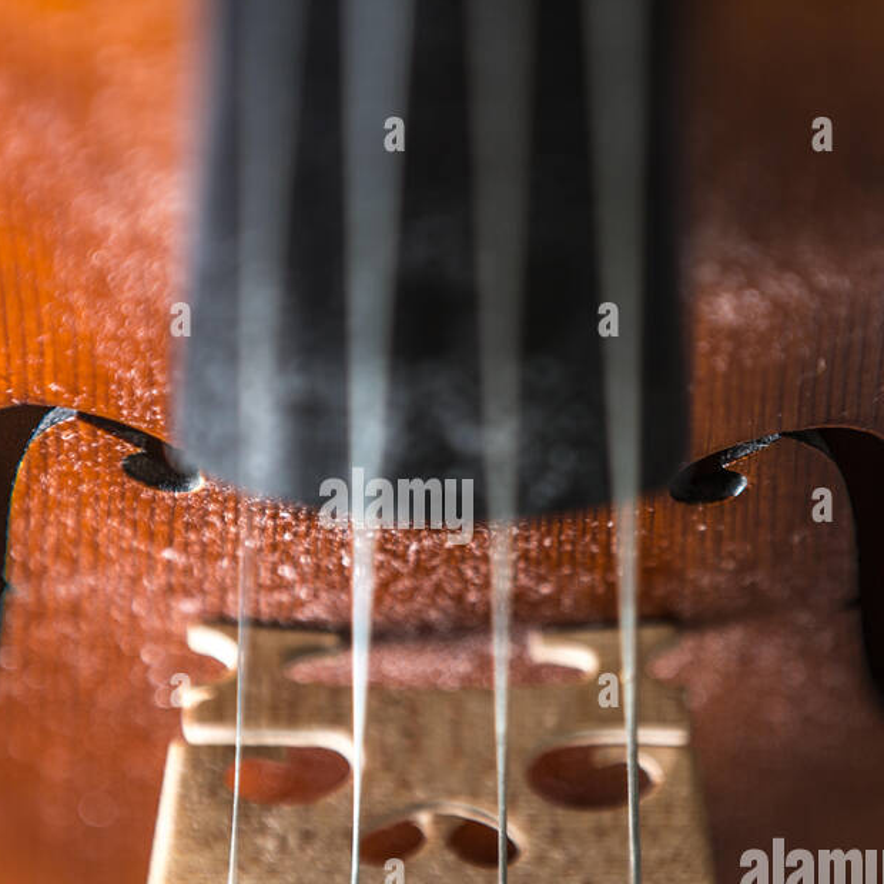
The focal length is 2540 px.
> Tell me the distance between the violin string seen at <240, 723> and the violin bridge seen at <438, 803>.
1.7 cm.
